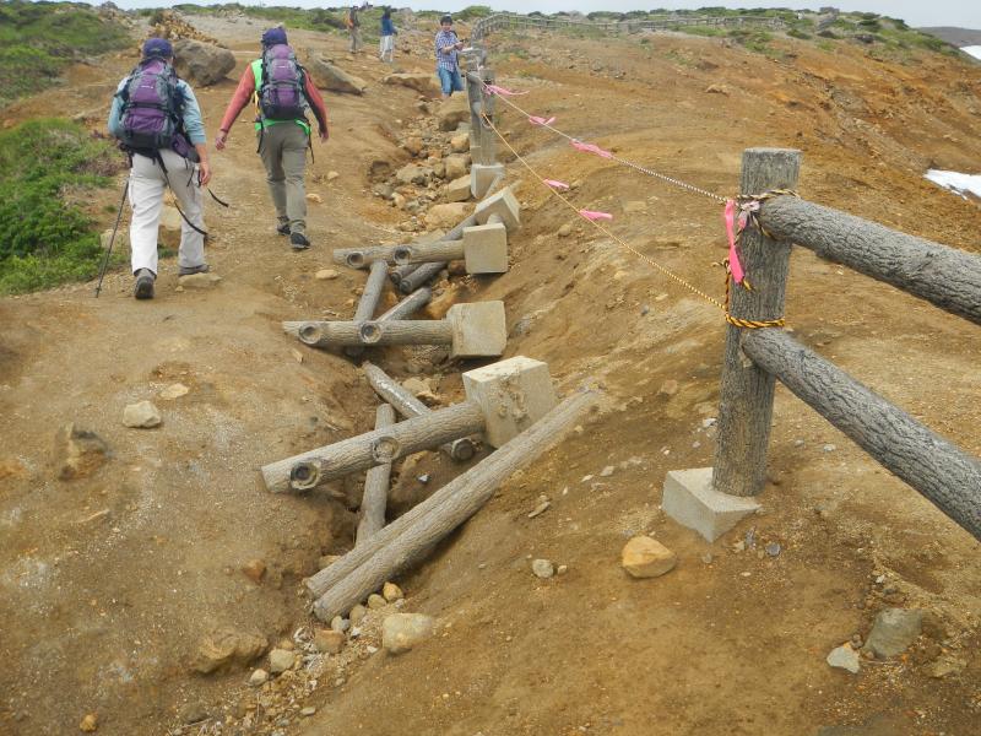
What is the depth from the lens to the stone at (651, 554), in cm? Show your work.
Edge pixels: (620, 557), (676, 557)
Physical size across the line of sight ≈ 22.2 cm
Size in pixels = 676 − 620 = 56 px
Focal length ≈ 810 px
Distance from the camera = focal length × physical size ÷ size in pixels = 810 × 22.2 ÷ 56 = 321.1 cm
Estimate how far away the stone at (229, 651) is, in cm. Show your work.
Edge pixels: (188, 662), (269, 644)
Physical size across the line of sight ≈ 41.1 cm
Size in pixels = √((269 − 188)² + (662 − 644)²) = 83 px
Distance from the camera = focal length × physical size ÷ size in pixels = 810 × 41.1 ÷ 83 = 401.1 cm
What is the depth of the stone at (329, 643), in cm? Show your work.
Edge pixels: (313, 641), (344, 641)
Physical size across the line of sight ≈ 15.5 cm
Size in pixels = 344 − 313 = 31 px
Distance from the camera = focal length × physical size ÷ size in pixels = 810 × 15.5 ÷ 31 = 405.0 cm
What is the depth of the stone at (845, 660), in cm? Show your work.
Edge pixels: (826, 659), (861, 659)
Physical size across the line of sight ≈ 11.3 cm
Size in pixels = 861 − 826 = 35 px
Distance from the camera = focal length × physical size ÷ size in pixels = 810 × 11.3 ÷ 35 = 261.5 cm
